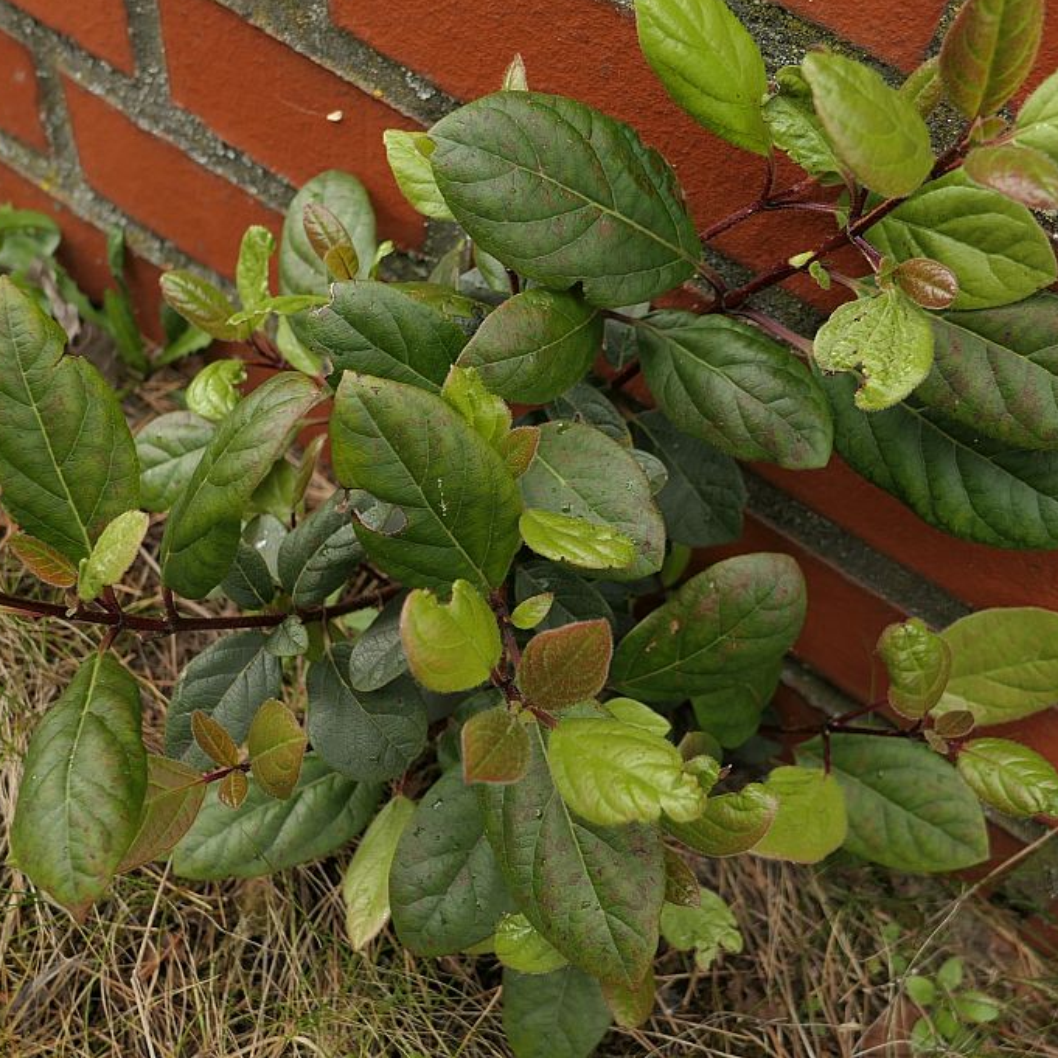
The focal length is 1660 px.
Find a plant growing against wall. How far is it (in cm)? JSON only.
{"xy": [550, 513], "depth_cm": 58.9}
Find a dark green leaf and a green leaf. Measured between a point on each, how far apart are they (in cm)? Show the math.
Dark green leaf: pixel (564, 196), depth ≈ 58.1 cm
Green leaf: pixel (973, 476), depth ≈ 64.5 cm
Offset across the image ≈ 18.5 cm
Depth offset = 64.5 - 58.1 = 6.4 cm
Straight-line distance = √(offset across the image² + depth offset²) = √(18.5² + 6.4²) = 19.6 cm
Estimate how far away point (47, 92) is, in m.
0.86
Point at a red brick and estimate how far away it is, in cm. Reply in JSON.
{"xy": [1052, 583], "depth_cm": 70.0}
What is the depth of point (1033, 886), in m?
0.83
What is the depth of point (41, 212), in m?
0.93
